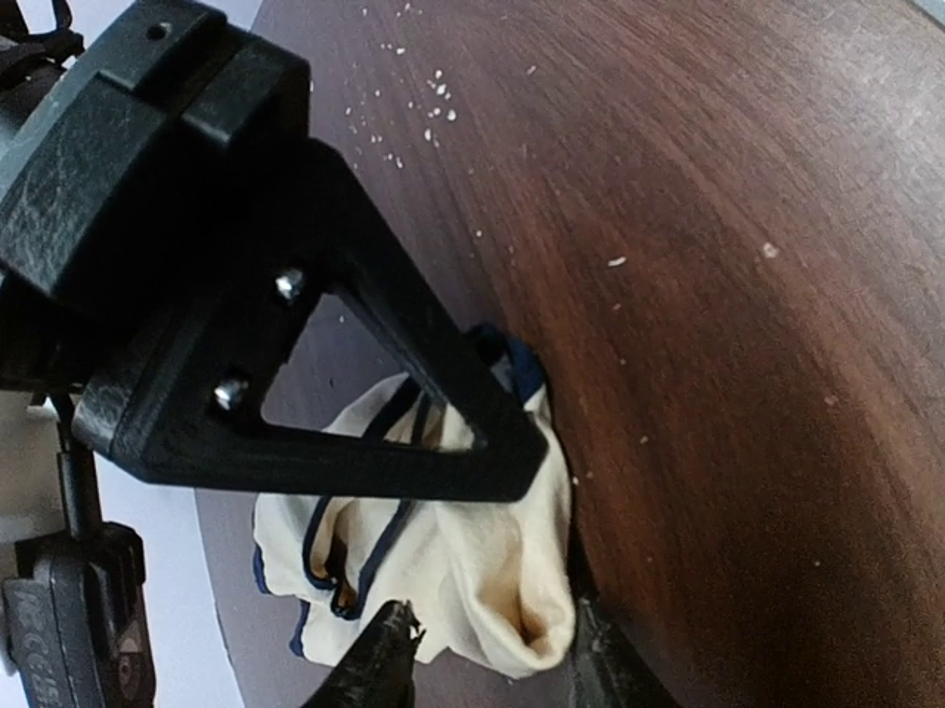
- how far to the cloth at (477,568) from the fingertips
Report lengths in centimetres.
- 1.3 centimetres
